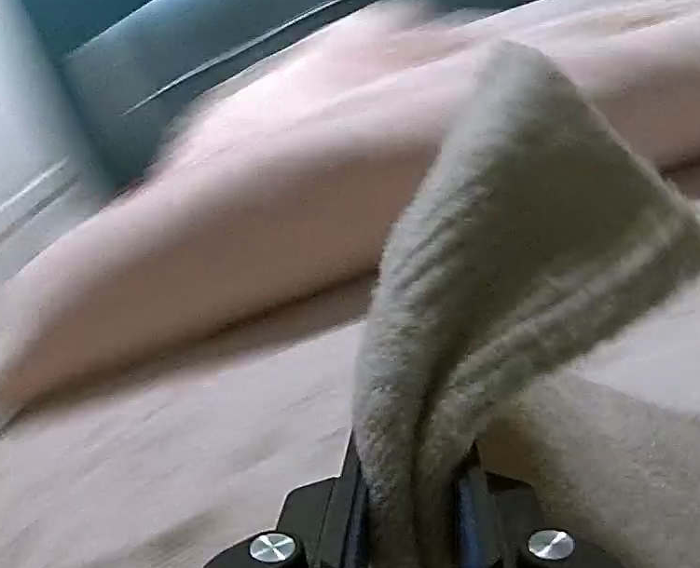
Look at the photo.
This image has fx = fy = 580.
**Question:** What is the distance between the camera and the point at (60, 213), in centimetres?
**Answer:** 187.2 centimetres

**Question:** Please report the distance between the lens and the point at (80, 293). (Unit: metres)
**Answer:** 0.655 metres

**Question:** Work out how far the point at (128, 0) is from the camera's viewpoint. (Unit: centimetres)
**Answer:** 157.0 centimetres

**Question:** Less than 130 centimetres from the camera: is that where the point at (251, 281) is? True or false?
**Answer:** true

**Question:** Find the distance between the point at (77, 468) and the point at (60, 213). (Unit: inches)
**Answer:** 62.6 inches

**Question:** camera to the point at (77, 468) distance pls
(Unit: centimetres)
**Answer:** 54.5 centimetres

